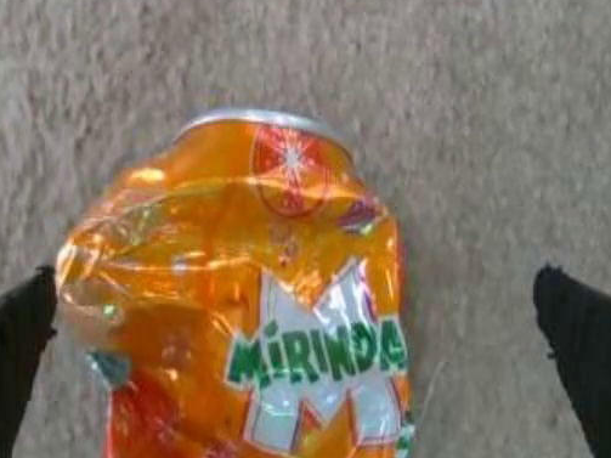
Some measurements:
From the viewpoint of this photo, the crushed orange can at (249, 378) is 129 millimeters away.
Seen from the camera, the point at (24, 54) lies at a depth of 184 millimeters.
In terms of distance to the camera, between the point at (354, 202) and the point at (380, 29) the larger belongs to the point at (380, 29).
